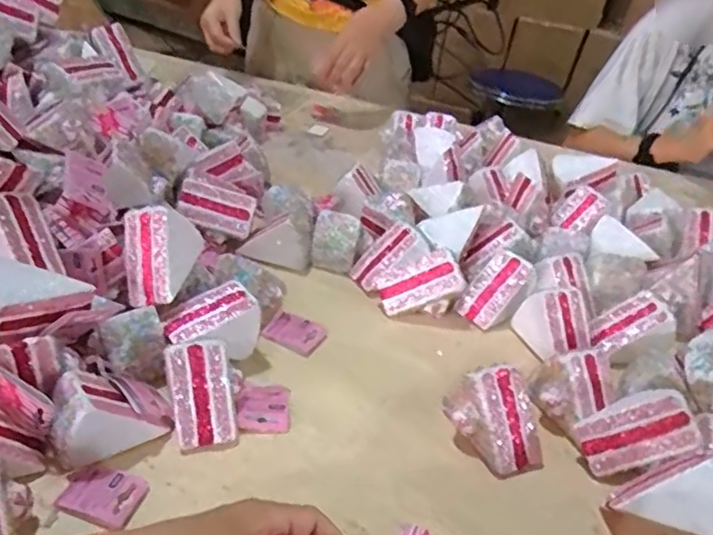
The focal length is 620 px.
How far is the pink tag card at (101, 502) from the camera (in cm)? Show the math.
Edges: (68, 478), (138, 507)
Actual span ≈ 5.6 cm
Span in pixels = √((138 − 68)² + (507 − 478)²) = 76 px
Distance from the camera = focal length × actual span ÷ span in pixels = 620 × 5.6 ÷ 76 = 45.7 cm
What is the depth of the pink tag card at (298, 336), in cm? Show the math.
Edges: (270, 322), (319, 346)
Actual span ≈ 5.7 cm
Span in pixels = √((319 − 270)² + (346 − 322)²) = 55 px
Distance from the camera = focal length × actual span ÷ span in pixels = 620 × 5.7 ÷ 55 = 64.3 cm
